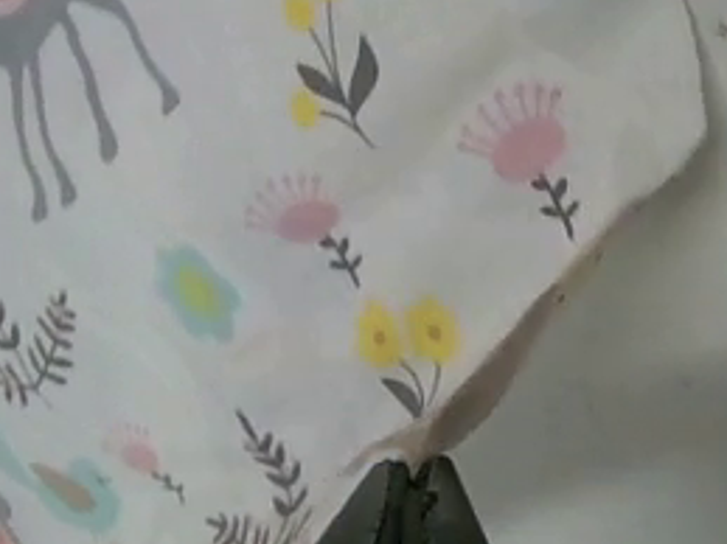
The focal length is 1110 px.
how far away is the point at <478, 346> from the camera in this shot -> About 0.219 m
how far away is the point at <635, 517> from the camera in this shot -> About 0.223 m
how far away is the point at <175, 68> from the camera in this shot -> About 0.247 m
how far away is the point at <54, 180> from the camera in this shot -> About 0.293 m
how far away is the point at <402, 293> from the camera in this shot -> About 0.226 m
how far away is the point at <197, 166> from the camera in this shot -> About 0.253 m
